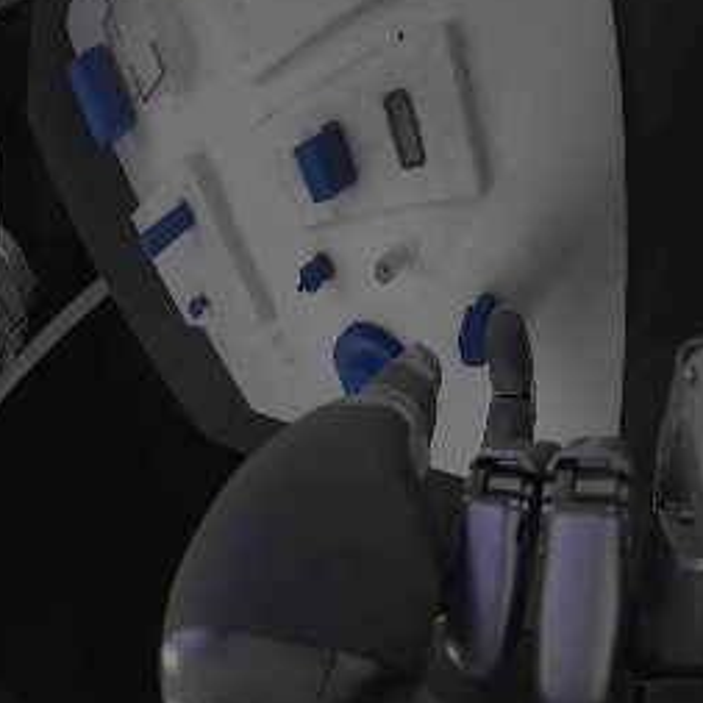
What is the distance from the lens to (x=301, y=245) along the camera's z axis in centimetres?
22.4

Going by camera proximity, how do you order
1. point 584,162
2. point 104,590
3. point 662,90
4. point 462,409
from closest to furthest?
point 662,90
point 584,162
point 462,409
point 104,590

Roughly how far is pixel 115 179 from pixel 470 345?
405mm

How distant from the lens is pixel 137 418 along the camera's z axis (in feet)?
4.849

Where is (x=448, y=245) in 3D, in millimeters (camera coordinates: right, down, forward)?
(41, -37, 159)

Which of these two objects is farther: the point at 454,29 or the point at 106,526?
the point at 106,526

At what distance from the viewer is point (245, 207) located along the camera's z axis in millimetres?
237

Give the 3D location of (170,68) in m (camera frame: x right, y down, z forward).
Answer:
(-0.104, -0.125, 0.184)

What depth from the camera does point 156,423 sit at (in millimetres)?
1517

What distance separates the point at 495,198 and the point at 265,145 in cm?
11.6

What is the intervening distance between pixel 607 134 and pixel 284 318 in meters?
0.229

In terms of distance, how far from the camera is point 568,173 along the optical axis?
0.359ft

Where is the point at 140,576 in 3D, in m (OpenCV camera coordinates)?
(-0.859, 0.663, 1.293)

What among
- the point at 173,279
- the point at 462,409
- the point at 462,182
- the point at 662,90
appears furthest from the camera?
the point at 173,279

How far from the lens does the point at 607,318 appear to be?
125 millimetres

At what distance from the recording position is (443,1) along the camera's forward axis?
0.106 metres

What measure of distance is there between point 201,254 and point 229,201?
2.03 inches

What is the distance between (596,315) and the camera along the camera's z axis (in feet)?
0.417

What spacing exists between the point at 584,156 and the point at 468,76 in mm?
45

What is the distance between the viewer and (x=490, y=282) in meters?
0.154

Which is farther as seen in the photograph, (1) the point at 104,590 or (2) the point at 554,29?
(1) the point at 104,590

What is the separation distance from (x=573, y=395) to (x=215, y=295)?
0.868 ft

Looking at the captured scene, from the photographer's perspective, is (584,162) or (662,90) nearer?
(662,90)
